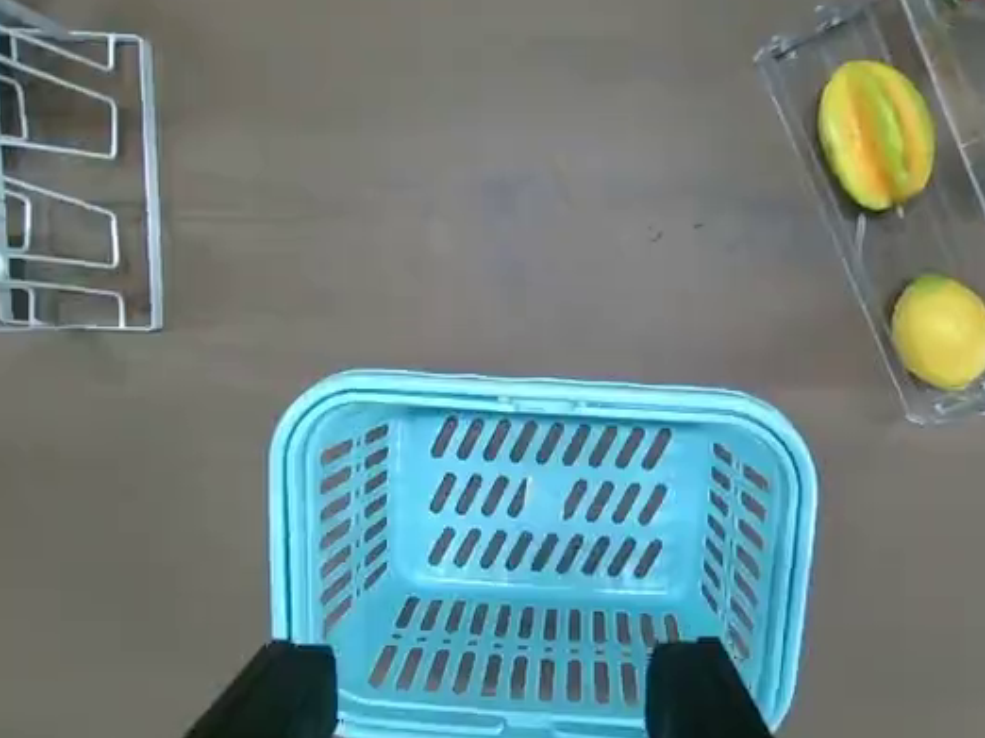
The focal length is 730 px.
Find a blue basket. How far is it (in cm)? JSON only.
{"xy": [493, 544], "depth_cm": 62.0}
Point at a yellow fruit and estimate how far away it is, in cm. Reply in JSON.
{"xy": [874, 119], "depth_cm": 49.5}
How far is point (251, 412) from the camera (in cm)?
61.5
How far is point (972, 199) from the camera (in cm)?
55.7
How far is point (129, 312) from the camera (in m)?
0.61
